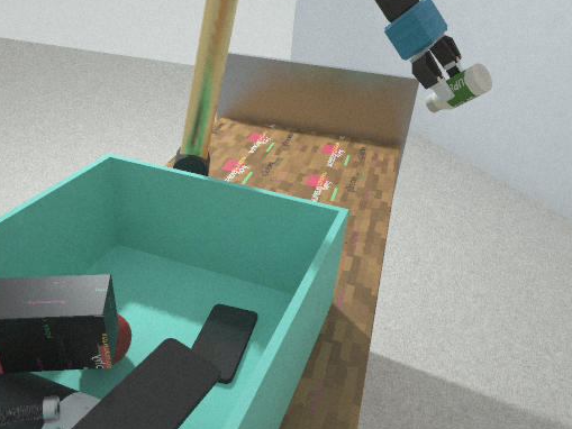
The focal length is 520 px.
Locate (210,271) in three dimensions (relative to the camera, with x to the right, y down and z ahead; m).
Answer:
(-0.127, 0.095, 0.864)

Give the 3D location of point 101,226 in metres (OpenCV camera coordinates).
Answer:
(-0.305, 0.020, 0.846)

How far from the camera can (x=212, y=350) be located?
69.3cm

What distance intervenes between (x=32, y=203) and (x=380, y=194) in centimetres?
74.6

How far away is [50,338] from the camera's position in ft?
1.67

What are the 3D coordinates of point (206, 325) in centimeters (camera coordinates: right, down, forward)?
(-11.5, 15.9, 73.6)

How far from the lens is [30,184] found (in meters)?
2.66

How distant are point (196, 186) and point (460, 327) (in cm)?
152.0

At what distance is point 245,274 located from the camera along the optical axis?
84.3 centimetres

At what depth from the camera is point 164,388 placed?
19.93 inches

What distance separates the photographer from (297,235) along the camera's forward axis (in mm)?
778

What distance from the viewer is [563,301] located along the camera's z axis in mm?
2215

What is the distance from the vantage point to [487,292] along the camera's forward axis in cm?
221.7

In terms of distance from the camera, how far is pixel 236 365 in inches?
26.56

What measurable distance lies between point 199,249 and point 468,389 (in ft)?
4.13
